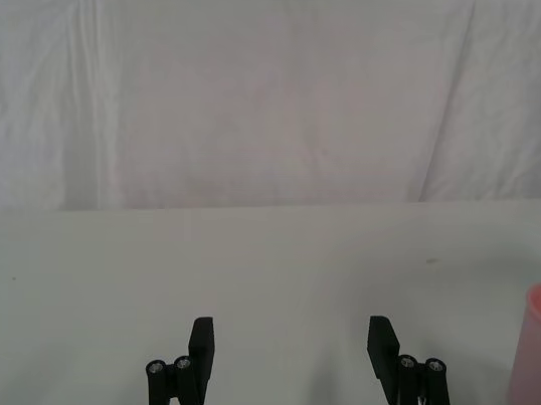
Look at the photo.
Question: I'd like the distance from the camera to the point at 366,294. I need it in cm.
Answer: 41.2 centimeters

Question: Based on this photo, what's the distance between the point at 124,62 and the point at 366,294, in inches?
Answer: 16.2 inches

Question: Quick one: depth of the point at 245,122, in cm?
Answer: 57.1 centimeters

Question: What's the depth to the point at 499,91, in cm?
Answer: 60.6 centimeters

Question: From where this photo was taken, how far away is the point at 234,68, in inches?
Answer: 20.9 inches

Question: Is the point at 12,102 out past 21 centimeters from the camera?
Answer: yes

